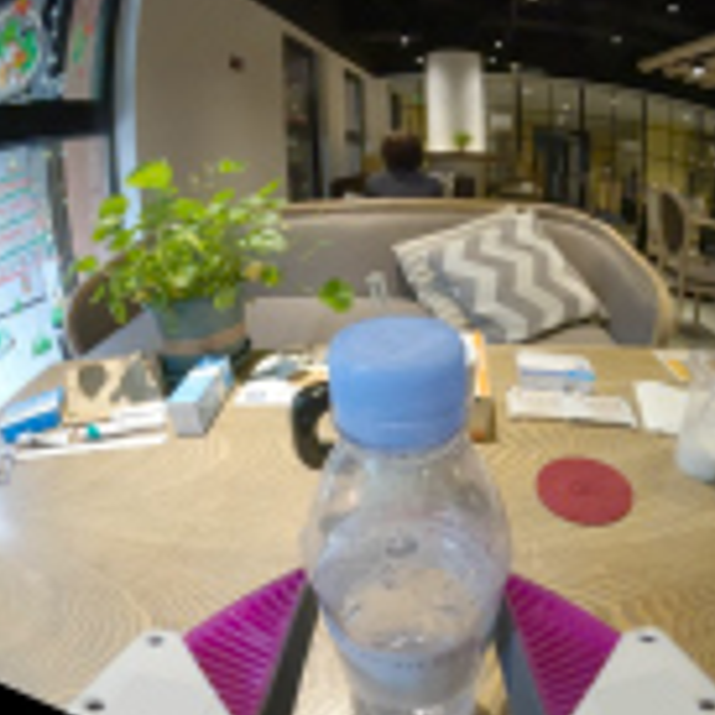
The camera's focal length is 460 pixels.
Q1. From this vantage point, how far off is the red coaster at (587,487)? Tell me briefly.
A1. In camera coordinates, the red coaster at (587,487) has a depth of 0.352 m.

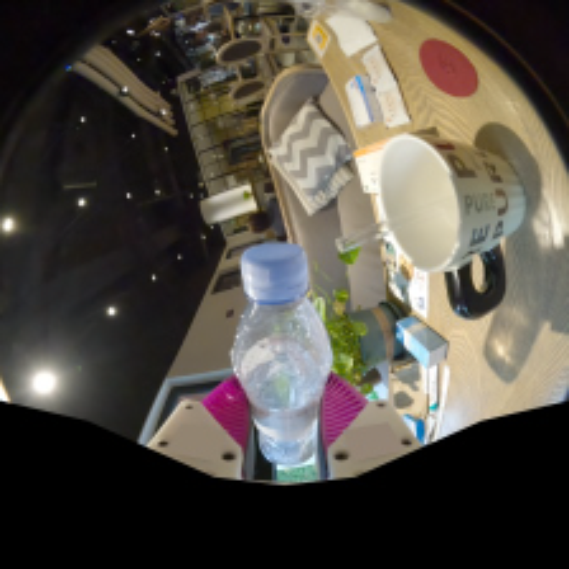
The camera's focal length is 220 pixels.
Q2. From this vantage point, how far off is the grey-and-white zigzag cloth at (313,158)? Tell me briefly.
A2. In camera coordinates, the grey-and-white zigzag cloth at (313,158) has a depth of 0.935 m.

